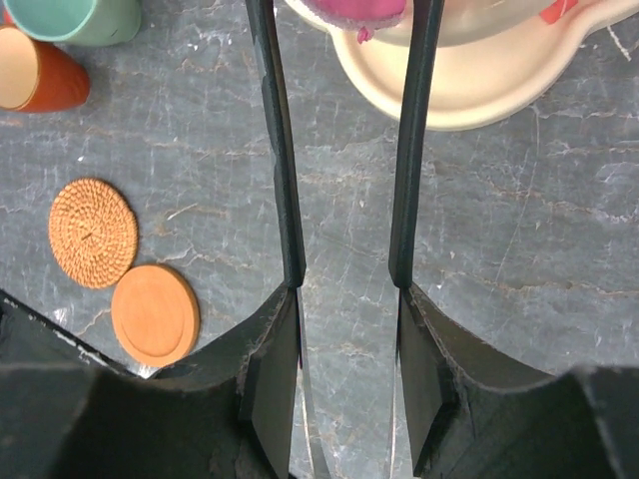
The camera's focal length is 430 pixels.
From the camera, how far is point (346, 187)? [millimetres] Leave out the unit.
313
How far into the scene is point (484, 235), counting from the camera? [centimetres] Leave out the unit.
27.9
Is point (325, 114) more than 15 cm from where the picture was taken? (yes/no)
Yes
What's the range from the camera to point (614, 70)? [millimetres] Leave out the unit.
243
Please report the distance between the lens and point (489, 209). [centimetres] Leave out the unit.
27.7
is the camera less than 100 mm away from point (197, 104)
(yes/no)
No
